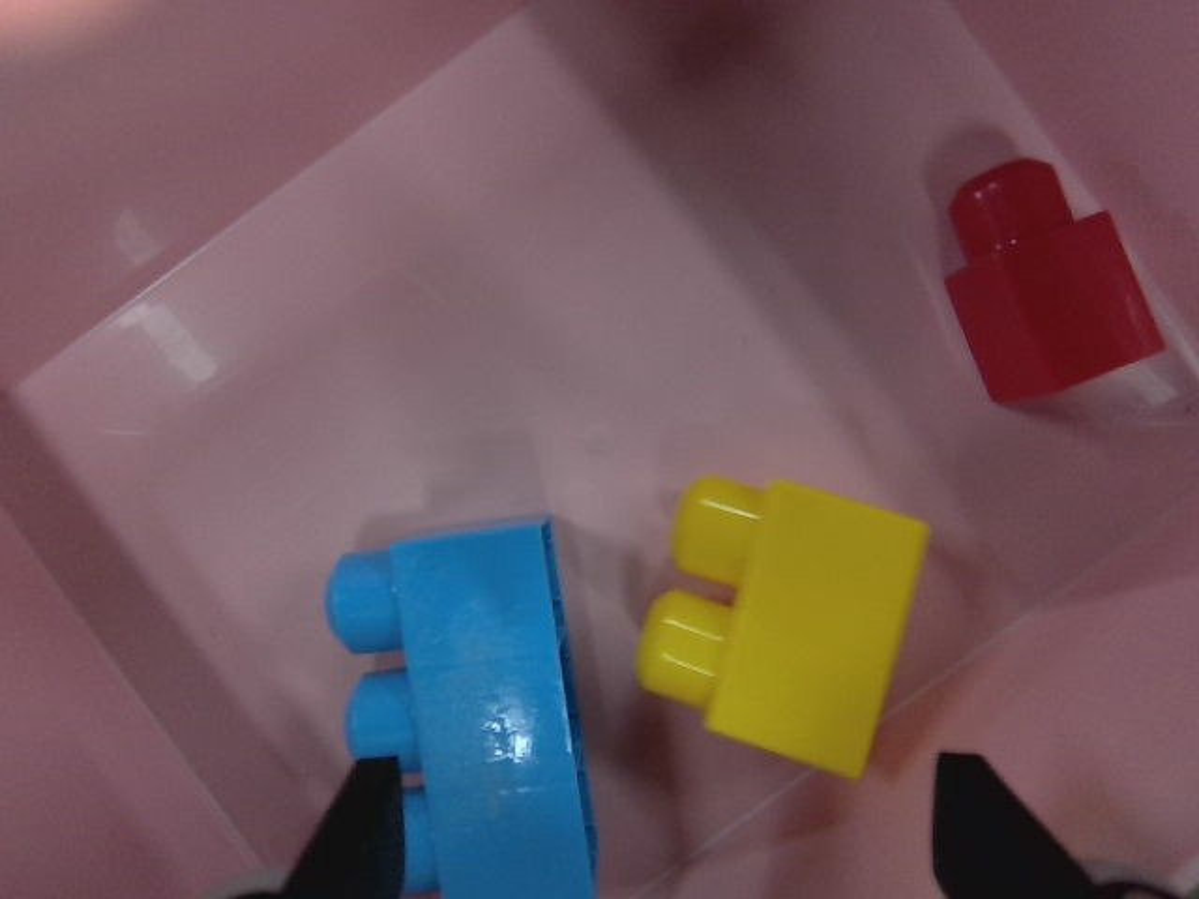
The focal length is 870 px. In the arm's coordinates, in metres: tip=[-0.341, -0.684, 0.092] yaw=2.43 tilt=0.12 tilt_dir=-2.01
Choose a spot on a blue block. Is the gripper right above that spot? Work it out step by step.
Blue block: at (476, 712)
Going straight down, the gripper lands at: (662, 686)
Offset right in the image ≈ -0.046 m
Offset up in the image ≈ -0.005 m
Image right, in the arm's axes = (cos(yaw), sin(yaw)) = (cos(2.43), sin(2.43)) = (-0.757, 0.653)
Image up, in the arm's axes = (-sin(yaw), cos(yaw)) = (-0.653, -0.757)
Move = offset right · image right + offset up · image up = -0.046 · (-0.757, 0.653) + (-0.005) · (-0.653, -0.757) = (0.038, -0.026) m
Target = tip + move = (-0.341, -0.684) + (0.038, -0.026) = (-0.303, -0.710) m
Distance to move = √(0.038² + (-0.026)²) = 0.046 m
Lined up (within 0.02 m)? 0.046 ≥ 0.02, so no
